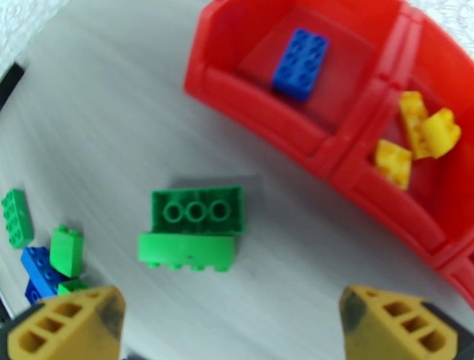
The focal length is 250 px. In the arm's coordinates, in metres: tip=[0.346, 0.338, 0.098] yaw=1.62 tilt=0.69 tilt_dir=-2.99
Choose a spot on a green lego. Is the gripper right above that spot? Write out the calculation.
Green lego: at (192, 228)
Spot straight below the gripper: (249, 272)
Gap right in the image ≈ -0.037 m
Gap up in the image ≈ 0.033 m
Image right, in the arm's axes = (cos(yaw), sin(yaw)) = (cos(1.62), sin(1.62)) = (-0.049, 0.999)
Image up, in the arm's axes = (-sin(yaw), cos(yaw)) = (-0.999, -0.049)
Move = gap right × image right + gap up × image up = -0.037 × (-0.049, 0.999) + 0.033 × (-0.999, -0.049) = (-0.031, -0.039) m
Target = tip + move = (0.346, 0.338) + (-0.031, -0.039) = (0.315, 0.299) m
Distance to move = √((-0.031)² + (-0.039)²) = 0.050 m
Lined up (within 0.02 m)? 0.050 ≥ 0.02, so no
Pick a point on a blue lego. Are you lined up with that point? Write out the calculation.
Blue lego: at (301, 61)
Spot straight below the gripper: (249, 272)
Gap right in the image ≈ 0.047 m
Gap up in the image ≈ 0.160 m
Image right, in the arm's axes = (cos(yaw), sin(yaw)) = (cos(1.62), sin(1.62)) = (-0.049, 0.999)
Image up, in the arm's axes = (-sin(yaw), cos(yaw)) = (-0.999, -0.049)
Move = gap right × image right + gap up × image up = 0.047 × (-0.049, 0.999) + 0.160 × (-0.999, -0.049) = (-0.162, 0.039) m
Target = tip + move = (0.346, 0.338) + (-0.162, 0.039) = (0.184, 0.377) m
Distance to move = √((-0.162)² + 0.039²) = 0.167 m
Lined up (within 0.02 m)? 0.167 ≥ 0.02, so no
